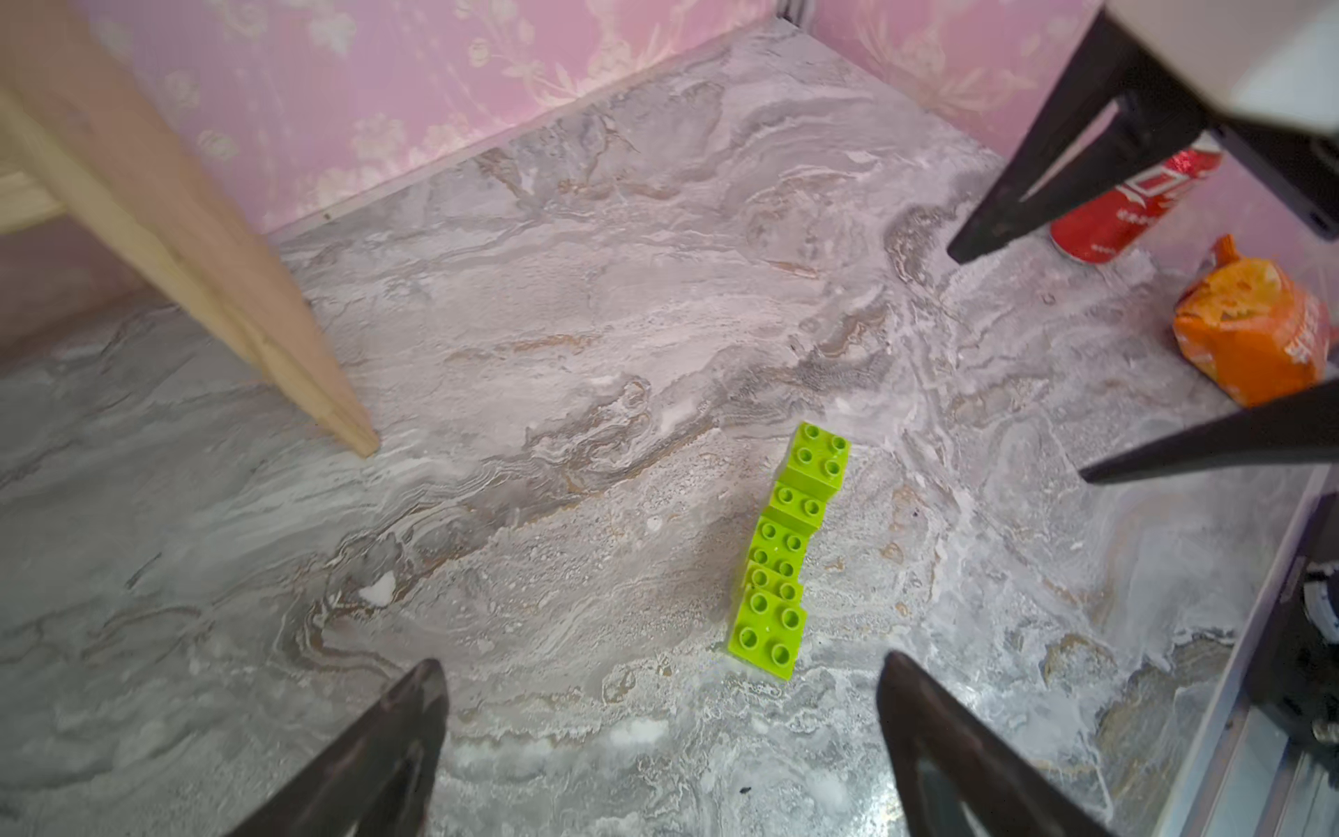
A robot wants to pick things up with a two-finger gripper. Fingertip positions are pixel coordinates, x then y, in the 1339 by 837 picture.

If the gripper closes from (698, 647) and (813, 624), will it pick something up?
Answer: Yes

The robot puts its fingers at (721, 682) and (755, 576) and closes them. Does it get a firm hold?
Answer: Yes

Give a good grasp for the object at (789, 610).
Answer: [[708, 610], [804, 660]]

